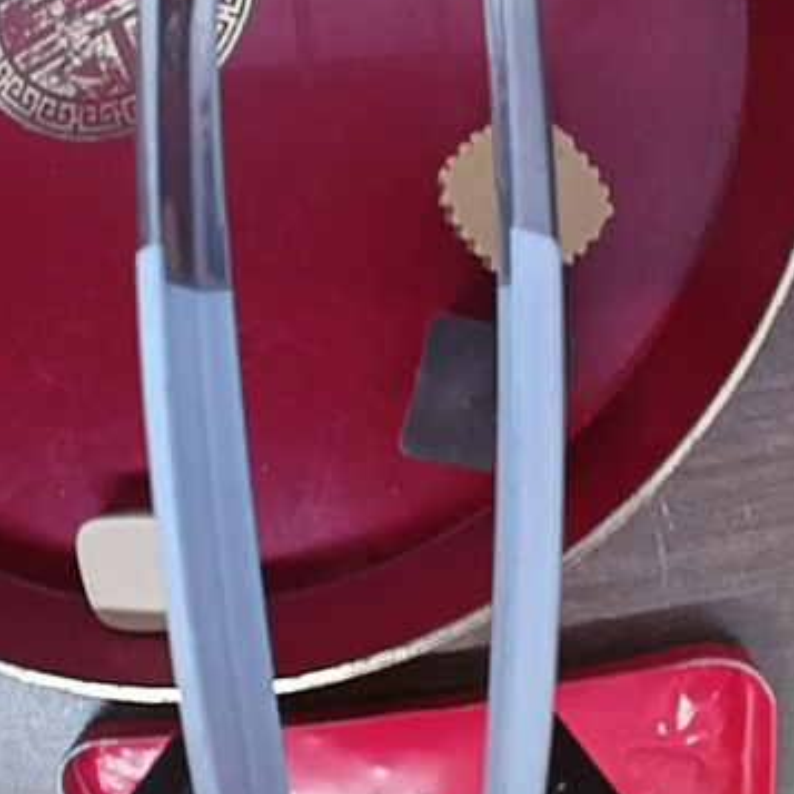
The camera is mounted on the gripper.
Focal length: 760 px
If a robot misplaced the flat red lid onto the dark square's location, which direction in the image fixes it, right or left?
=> right
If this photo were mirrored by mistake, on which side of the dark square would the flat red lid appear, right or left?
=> left
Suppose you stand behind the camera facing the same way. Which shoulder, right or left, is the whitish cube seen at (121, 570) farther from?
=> right
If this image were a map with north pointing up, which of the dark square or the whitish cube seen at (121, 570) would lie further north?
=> the dark square
